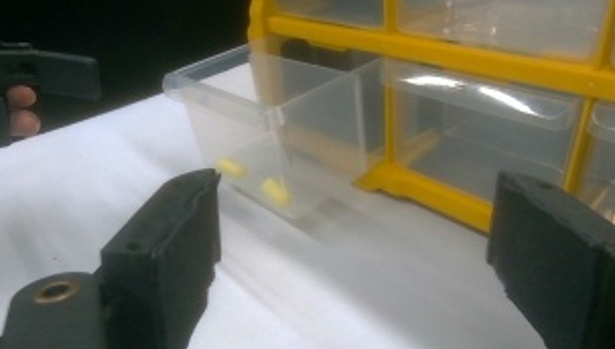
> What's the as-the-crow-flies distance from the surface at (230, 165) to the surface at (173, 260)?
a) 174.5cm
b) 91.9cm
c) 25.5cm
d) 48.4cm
c
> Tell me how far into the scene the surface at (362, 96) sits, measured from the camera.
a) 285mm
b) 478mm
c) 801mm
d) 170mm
a
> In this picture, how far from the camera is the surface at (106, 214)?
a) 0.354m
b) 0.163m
a
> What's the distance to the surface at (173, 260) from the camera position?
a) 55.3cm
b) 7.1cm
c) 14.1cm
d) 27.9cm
b
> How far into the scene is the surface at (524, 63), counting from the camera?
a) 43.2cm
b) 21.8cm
b
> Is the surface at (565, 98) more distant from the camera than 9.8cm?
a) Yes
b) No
a
